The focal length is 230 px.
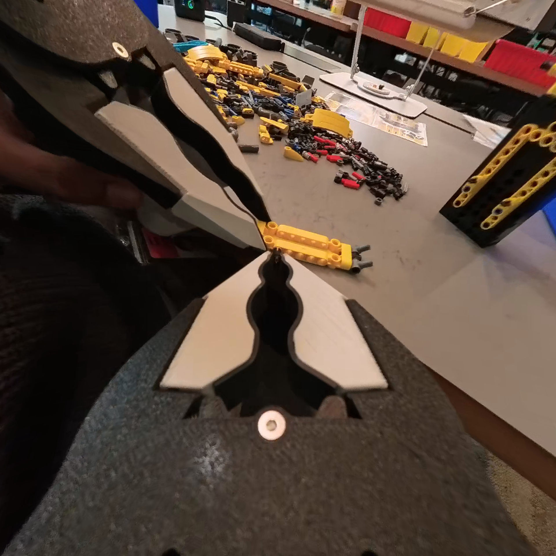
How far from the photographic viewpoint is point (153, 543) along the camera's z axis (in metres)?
0.04

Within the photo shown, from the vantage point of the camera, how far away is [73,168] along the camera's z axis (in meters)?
0.11

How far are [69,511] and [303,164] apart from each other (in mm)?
277

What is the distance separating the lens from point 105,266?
0.15 meters

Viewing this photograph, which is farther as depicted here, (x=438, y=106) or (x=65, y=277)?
(x=438, y=106)

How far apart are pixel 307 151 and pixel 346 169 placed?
0.05 meters

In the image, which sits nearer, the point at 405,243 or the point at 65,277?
the point at 65,277

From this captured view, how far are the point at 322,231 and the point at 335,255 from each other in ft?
0.11

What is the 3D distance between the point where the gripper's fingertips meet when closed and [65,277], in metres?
0.12

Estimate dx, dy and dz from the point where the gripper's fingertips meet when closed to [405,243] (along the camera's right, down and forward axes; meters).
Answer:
(0.111, -0.015, 0.050)

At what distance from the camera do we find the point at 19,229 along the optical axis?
0.422 ft

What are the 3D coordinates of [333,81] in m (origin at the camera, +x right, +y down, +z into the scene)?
(0.121, -0.429, 0.508)

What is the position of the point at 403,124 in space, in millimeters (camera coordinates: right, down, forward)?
(228, -279, 424)

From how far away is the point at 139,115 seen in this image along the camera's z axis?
0.333 feet

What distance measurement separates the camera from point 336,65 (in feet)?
2.10

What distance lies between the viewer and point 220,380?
2.57 inches

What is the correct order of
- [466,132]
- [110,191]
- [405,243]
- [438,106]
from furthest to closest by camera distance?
[438,106]
[466,132]
[405,243]
[110,191]

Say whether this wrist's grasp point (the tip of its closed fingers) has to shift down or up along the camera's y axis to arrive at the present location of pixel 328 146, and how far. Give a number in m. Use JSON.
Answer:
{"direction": "up", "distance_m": 0.147}

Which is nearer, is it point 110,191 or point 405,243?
point 110,191

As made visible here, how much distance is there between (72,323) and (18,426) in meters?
0.05

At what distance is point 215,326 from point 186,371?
19mm

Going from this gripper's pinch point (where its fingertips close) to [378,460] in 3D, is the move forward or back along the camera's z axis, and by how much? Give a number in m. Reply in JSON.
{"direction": "back", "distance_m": 0.106}

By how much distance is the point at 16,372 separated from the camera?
0.09m

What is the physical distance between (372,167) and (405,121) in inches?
10.41

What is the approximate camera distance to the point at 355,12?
1530 millimetres

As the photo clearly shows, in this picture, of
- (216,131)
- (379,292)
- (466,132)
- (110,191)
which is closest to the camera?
(110,191)

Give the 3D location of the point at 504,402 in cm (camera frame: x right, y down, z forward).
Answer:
(12.5, 6.9, 12.9)
